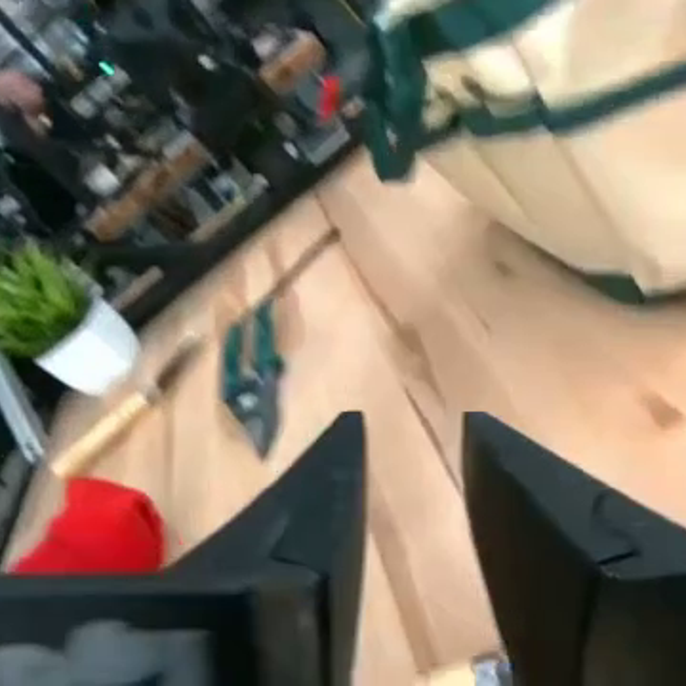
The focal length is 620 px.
(1) camera view, up or down, to get the fingers pointed at the gardening bag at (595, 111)
[A] up
[B] down
Solution: [A] up
(2) How far left/right must the TCP travel to sit in line with the gardening bag?
[A] right 6 centimetres
[B] left 6 centimetres
Solution: [A] right 6 centimetres
(3) Tell me the along-axis distance from the gripper's tips to the gardening bag.
[A] 23 centimetres
[B] 11 centimetres
Solution: [B] 11 centimetres
